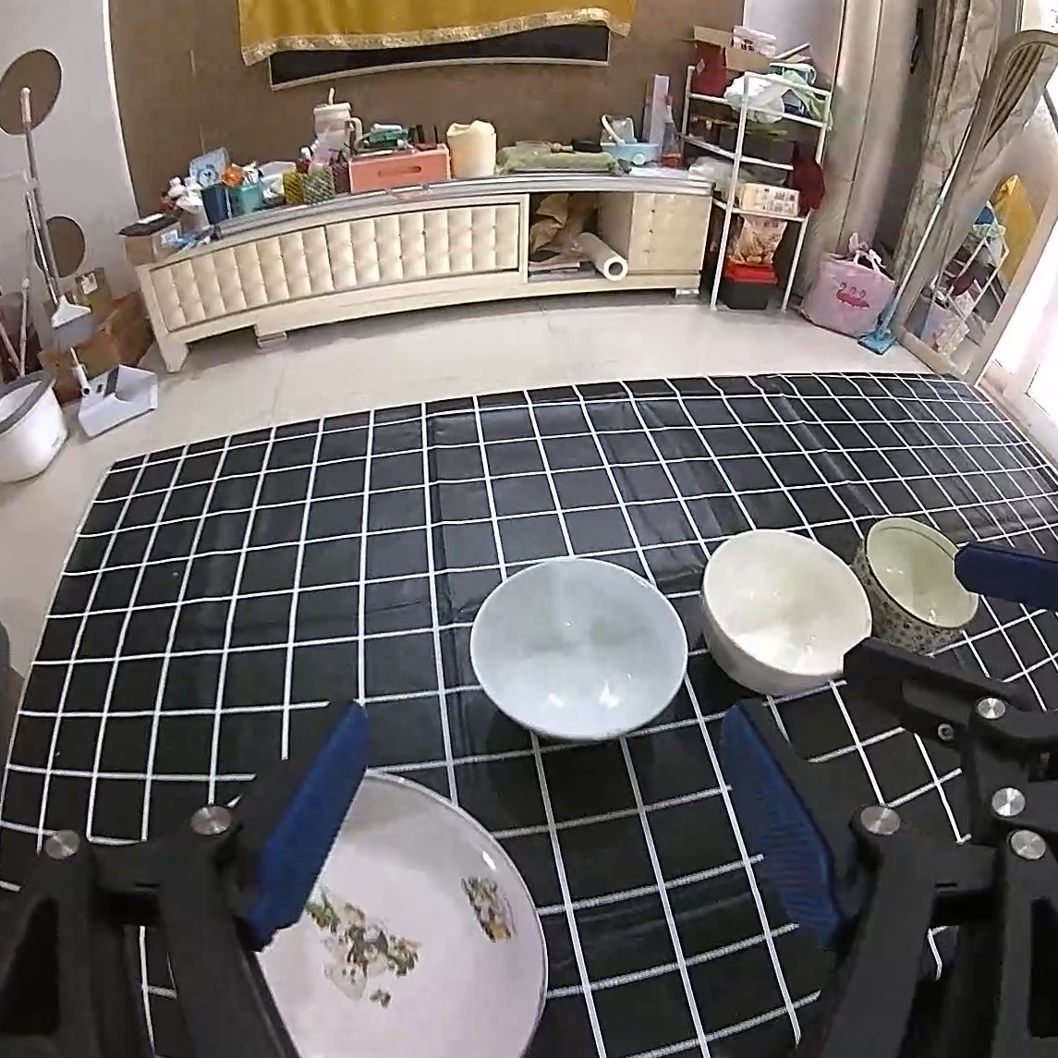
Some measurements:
the white bowl @ [577, 647] z distance from camera (cm): 32.6
the white bowl @ [577, 647] breadth (cm): 11.3
farther object (the small patterned bowl @ [905, 559] | the flowered plate @ [407, 984]): small patterned bowl
Distance (the small patterned bowl @ [905, 559], the flowered plate @ [407, 984]) (cm): 42.1
